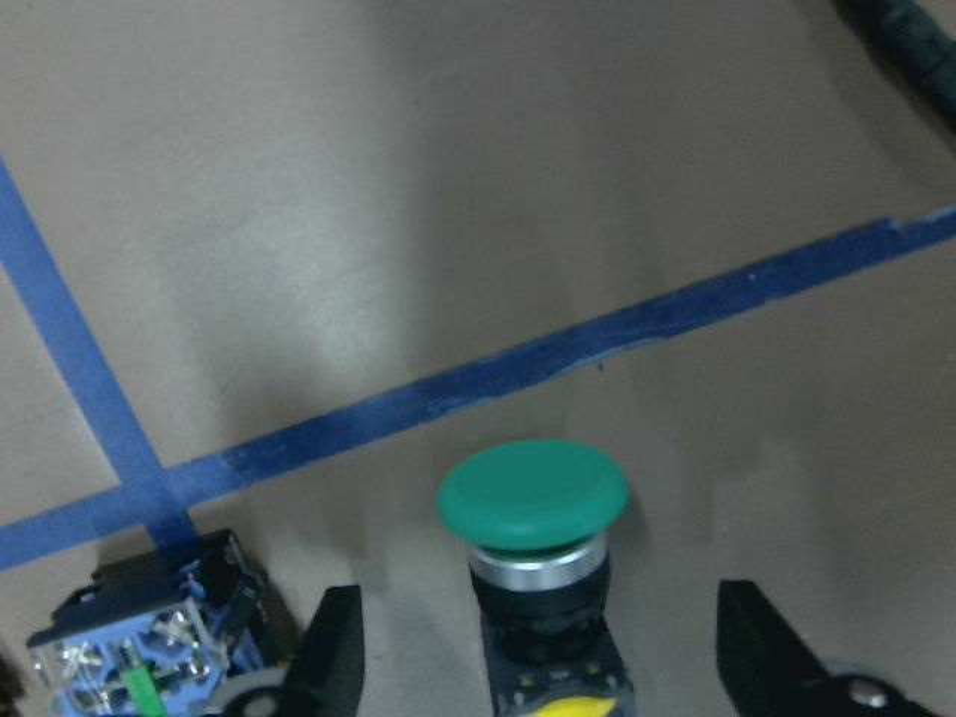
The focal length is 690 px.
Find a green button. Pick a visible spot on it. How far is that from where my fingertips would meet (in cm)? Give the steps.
Where the fingertips would meet: at (535, 609), depth ≈ 16.0 cm
Green button: at (529, 493), depth ≈ 13.7 cm
Forward = object depth − fingertip depth = 13.7 − 16.0 = -2.3 cm
Right of the fingertips ≈ -0.3 cm
Down from the fingertips ≈ -3.1 cm
Distance = √(forward² + right² + down²) = √((-2.3)² + (-0.3)² + (-3.1)²) = 3.9 cm
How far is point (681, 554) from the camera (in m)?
0.17
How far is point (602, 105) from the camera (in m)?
0.14
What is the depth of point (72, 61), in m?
0.13
